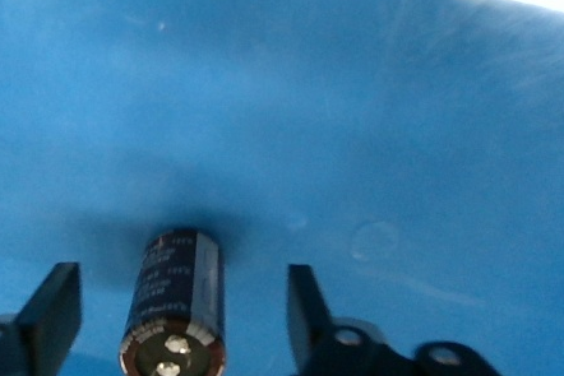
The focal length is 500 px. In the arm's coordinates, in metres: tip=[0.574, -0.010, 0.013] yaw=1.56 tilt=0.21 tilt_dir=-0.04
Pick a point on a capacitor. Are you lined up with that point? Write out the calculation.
Capacitor: at (171, 352)
Going straight down, the gripper lands at: (182, 303)
Offset right in the image ≈ -0.001 m
Offset up in the image ≈ 0.006 m (measured parallel to the ground, though from here the point appears below the landing spot)
Image right, in the arm's axes = (cos(yaw), sin(yaw)) = (cos(1.56), sin(1.56)) = (0.011, 1.000)
Image up, in the arm's axes = (-sin(yaw), cos(yaw)) = (-1.000, 0.011)
Move = offset right × image right + offset up × image up = -0.001 × (0.011, 1.000) + 0.006 × (-1.000, 0.011) = (-0.006, -0.001) m
Goal = tip + move = (0.574, -0.010) + (-0.006, -0.001) = (0.568, -0.011) m
Distance to move = √((-0.006)² + (-0.001)²) = 0.006 m
Lined up (within 0.02 m)? 0.006 < 0.02, so yes
